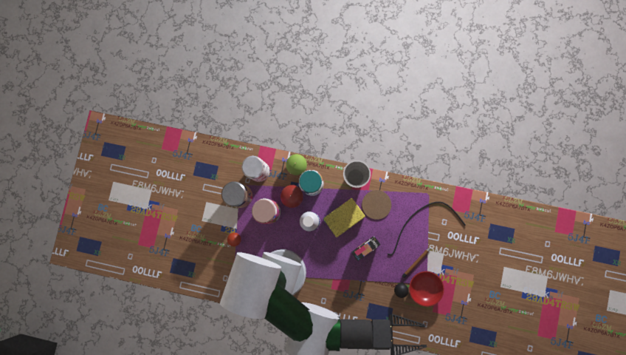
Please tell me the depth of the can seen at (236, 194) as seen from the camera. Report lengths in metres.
1.3 meters

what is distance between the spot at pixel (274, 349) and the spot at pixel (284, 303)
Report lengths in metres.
1.3 meters

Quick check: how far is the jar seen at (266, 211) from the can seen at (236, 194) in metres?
0.1 meters

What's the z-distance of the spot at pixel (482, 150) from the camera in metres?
2.2 meters

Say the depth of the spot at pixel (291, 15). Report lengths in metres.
2.4 meters

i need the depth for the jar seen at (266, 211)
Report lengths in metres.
1.3 meters

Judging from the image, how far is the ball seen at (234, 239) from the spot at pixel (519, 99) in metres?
1.7 meters

